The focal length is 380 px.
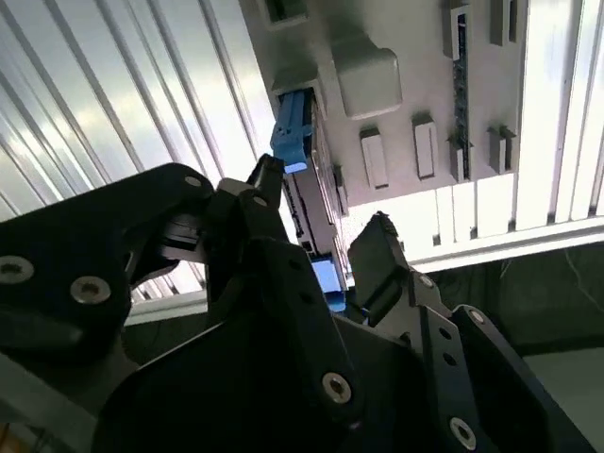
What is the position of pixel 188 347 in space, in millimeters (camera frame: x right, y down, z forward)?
(-20, 22, 68)

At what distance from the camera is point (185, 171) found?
105mm

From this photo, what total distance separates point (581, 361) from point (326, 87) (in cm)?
188.5

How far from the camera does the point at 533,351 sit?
1.671m

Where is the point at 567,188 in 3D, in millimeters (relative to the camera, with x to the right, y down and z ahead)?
(271, -37, 375)

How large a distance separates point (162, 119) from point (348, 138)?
0.174 metres

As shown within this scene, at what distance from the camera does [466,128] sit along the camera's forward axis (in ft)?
1.023

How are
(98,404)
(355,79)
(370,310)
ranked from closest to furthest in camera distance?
(98,404) → (370,310) → (355,79)

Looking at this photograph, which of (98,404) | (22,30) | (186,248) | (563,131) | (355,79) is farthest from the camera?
(563,131)

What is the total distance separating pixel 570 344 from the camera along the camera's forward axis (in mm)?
1645

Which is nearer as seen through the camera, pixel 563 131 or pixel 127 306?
pixel 127 306

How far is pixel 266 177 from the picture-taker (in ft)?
0.437

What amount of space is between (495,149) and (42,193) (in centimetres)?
45.5

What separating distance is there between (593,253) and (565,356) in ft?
1.766

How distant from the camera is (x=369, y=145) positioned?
338mm

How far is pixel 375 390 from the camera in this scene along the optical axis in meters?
0.073

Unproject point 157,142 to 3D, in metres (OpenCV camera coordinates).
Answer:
(-0.138, -0.079, 0.361)

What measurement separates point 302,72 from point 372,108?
13.6cm

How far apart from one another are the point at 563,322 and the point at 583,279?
9.20 inches

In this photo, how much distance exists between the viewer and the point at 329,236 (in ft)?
0.735

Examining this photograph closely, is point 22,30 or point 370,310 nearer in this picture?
point 370,310

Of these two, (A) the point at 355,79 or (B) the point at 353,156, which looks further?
(B) the point at 353,156

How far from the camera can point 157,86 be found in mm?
331
